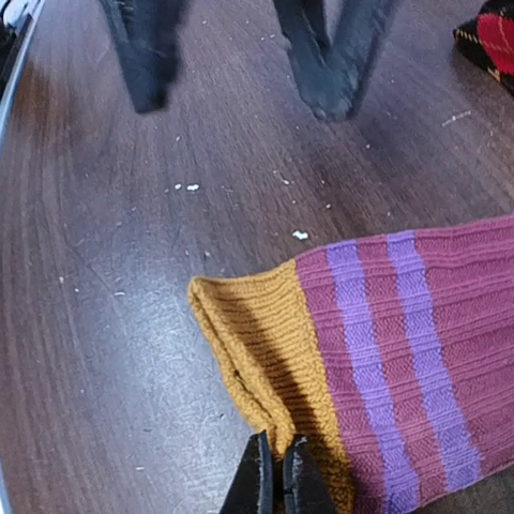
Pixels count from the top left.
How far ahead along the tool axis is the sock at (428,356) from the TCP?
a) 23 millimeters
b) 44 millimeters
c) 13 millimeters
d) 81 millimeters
c)
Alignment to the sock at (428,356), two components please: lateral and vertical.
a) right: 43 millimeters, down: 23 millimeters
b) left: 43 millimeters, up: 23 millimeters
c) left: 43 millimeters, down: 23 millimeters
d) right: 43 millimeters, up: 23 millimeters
d)
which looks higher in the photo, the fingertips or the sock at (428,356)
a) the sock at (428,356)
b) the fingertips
a)
